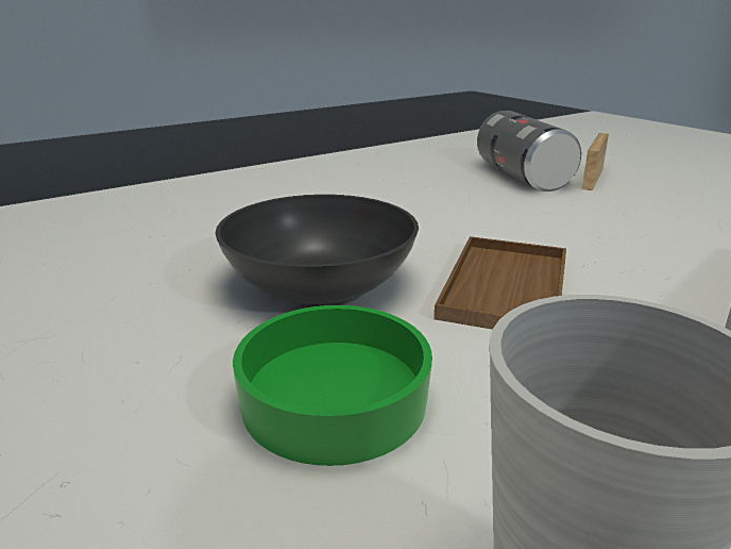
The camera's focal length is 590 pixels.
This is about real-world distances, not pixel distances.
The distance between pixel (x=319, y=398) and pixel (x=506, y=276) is 19.7 centimeters.
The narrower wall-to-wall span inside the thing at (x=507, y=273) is 7.1 centimeters.
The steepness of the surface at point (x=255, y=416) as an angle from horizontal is 86°.
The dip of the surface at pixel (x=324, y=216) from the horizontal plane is 63°.
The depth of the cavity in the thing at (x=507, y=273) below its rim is 0.8 centimeters.
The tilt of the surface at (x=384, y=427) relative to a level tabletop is 86°.
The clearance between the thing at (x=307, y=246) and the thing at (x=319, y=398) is 2.1 centimeters.
